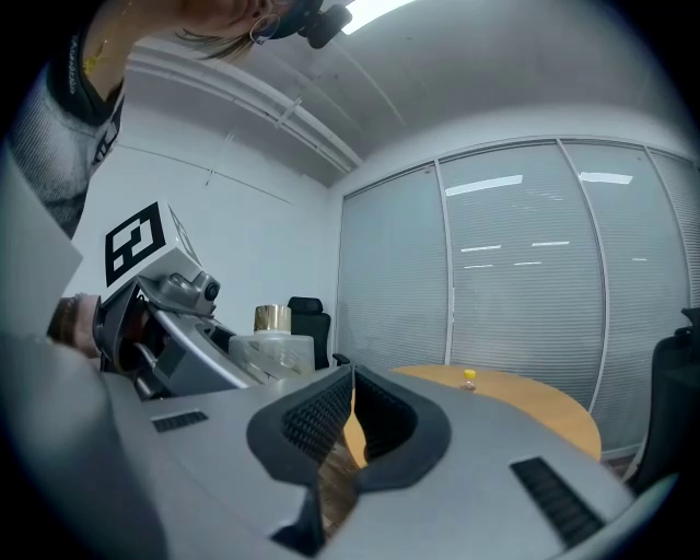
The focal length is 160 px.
The spot at <397, 326> has a depth from the camera of 121.1 cm.
The spot at <232, 273> has a depth from the camera of 117.0 cm.
The spot at <418, 166> has a depth from the camera of 121.7 cm.
The spot at <369, 229> has a depth from the camera of 149.9 cm.
The spot at <445, 175> has a depth from the camera of 107.7 cm.
The spot at <235, 279> has a depth from the camera of 118.4 cm.
